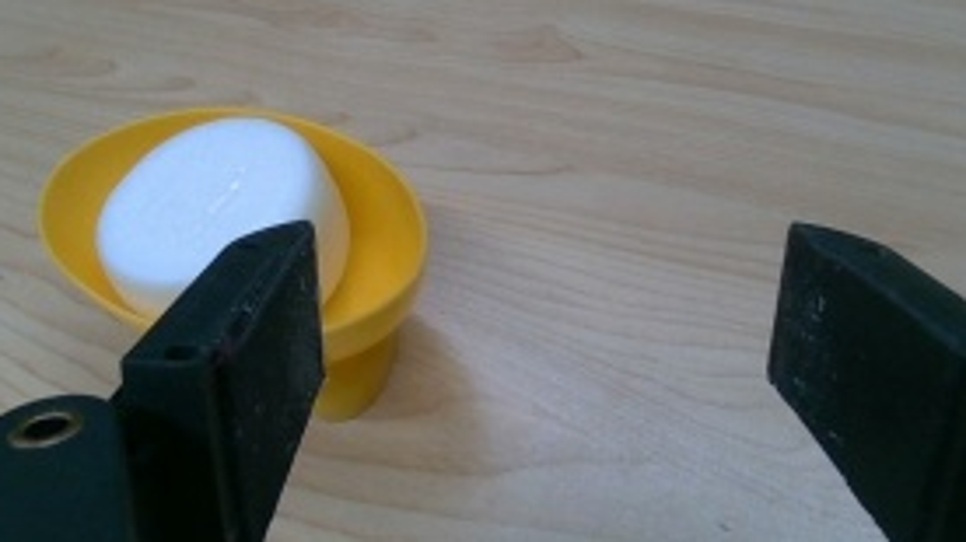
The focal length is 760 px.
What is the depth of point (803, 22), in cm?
31.1
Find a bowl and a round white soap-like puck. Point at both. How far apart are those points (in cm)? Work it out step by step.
Bowl: at (397, 236), depth ~ 20.9 cm
Round white soap-like puck: at (232, 180), depth ~ 20.6 cm
Gap across the image ~ 4.7 cm
Depth gap = 20.9 - 20.6 = 0.3 cm
Straight-line distance = sqrt(gap across the image**2 + depth gap**2) = sqrt(4.7**2 + 0.3**2) = 4.7 cm
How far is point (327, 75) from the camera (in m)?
0.333
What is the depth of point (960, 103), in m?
0.272
